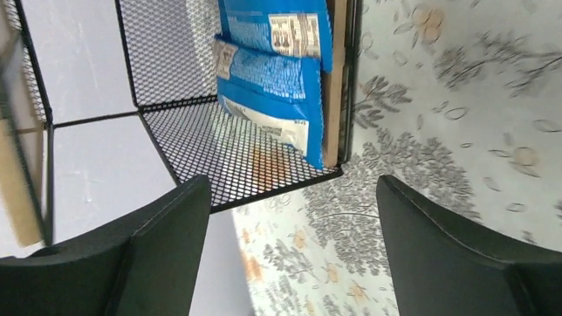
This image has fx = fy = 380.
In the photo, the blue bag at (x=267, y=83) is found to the left of the gripper.
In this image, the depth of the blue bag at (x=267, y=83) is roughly 224 mm.
